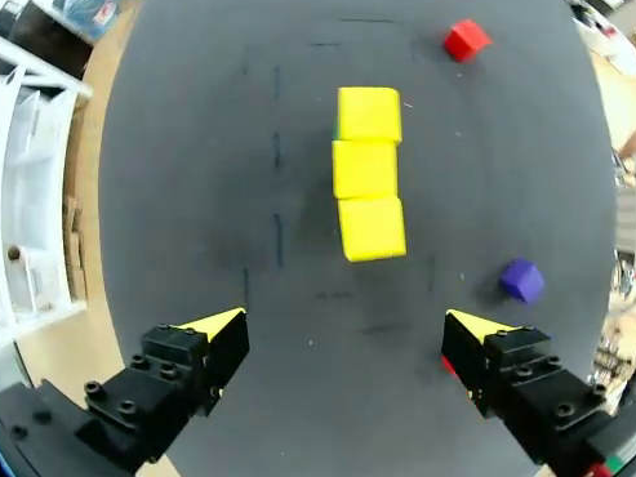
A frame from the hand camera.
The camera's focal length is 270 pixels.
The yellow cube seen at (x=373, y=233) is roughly 0.032 m across.
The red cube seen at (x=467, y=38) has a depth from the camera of 0.200 m.
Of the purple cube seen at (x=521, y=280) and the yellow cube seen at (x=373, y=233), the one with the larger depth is the purple cube.
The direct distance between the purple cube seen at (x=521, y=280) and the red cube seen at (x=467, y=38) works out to 0.235 m.
